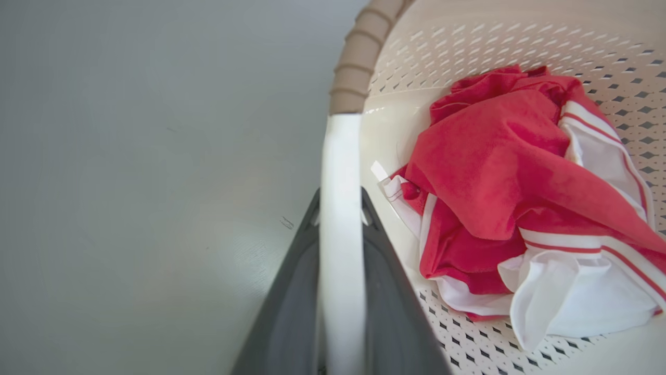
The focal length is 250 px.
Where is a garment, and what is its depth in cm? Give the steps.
Position in the image: (523, 186)
Opposite edges: (466, 78), (582, 336)
Size in the image = √((582 - 466)² + (336 - 78)²) = 283 px
True size ≈ 18.2 cm
Distance = focal length · true size / size in the image = 250 · 18.2 / 283 = 16.1 cm
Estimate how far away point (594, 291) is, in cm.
14.7
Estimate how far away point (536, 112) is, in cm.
14.7
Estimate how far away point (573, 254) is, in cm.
14.7
